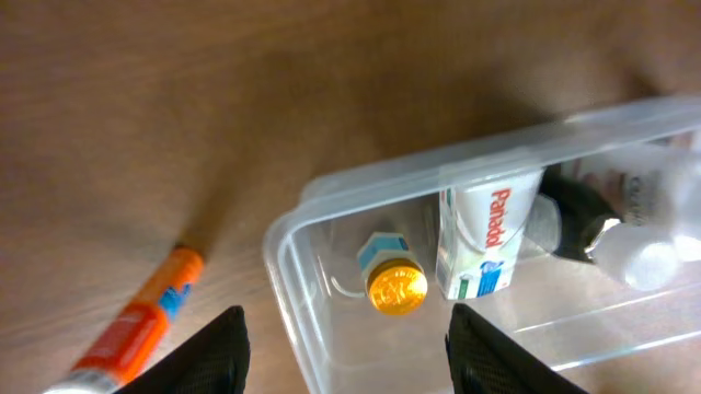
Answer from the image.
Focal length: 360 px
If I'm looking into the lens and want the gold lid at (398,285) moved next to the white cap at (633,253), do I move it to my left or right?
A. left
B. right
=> A
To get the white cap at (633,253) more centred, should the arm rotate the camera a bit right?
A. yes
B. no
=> A
